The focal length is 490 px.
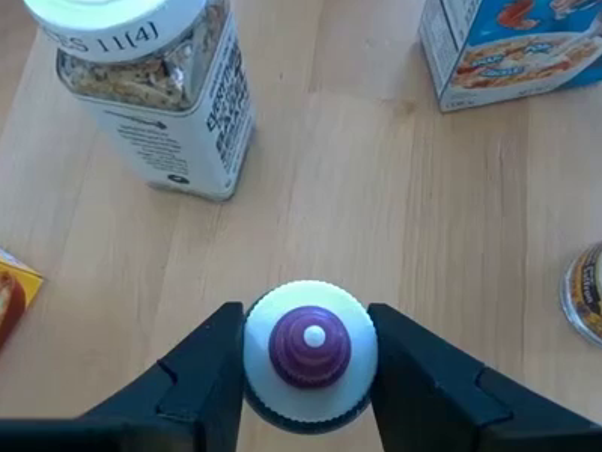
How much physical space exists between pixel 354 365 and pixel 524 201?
144 mm

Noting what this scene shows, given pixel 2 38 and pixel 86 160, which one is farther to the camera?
pixel 2 38

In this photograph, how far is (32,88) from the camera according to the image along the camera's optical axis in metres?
0.228

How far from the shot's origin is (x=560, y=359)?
187 mm

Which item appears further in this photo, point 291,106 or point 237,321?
point 291,106

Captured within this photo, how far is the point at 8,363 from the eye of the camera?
187 millimetres

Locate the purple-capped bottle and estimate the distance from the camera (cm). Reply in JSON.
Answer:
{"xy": [309, 368], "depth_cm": 8.9}

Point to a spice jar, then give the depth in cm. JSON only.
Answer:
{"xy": [148, 70], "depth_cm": 12.4}

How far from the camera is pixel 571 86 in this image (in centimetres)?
21.8

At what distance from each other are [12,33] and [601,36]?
262 millimetres

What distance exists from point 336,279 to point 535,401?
13.2 cm

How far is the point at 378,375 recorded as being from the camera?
92 millimetres

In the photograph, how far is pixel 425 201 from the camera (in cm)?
20.7

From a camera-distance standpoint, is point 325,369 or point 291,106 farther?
point 291,106

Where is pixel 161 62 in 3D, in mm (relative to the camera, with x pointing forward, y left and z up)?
(123, 36, 42)

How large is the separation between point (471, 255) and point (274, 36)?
0.134 m

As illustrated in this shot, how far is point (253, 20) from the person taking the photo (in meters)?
0.238

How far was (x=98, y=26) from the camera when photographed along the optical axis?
0.356 ft

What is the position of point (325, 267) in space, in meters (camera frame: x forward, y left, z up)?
(0.199, -0.010, -0.017)
